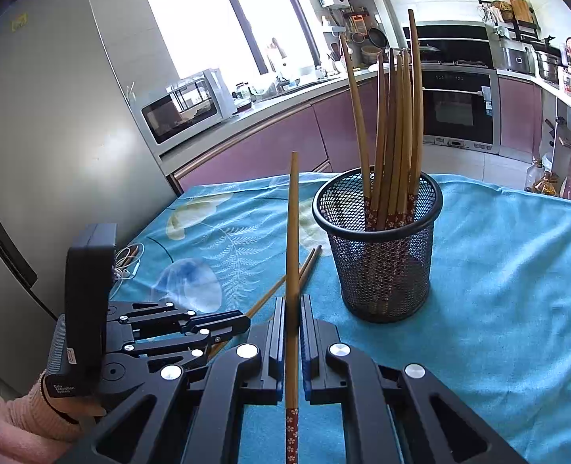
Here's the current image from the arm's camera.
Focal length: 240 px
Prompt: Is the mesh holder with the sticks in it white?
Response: No, the mesh holder is black.

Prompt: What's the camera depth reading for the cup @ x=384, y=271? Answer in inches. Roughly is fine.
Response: 6

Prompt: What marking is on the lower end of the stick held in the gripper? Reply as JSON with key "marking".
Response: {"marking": "small light specks on a dark reddish band"}

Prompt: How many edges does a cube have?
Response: A cube has 12 edges.

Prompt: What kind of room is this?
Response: It's a kitchen, with an oven, a microwave and a counter in the background.

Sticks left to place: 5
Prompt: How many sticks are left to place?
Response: 5 sticks

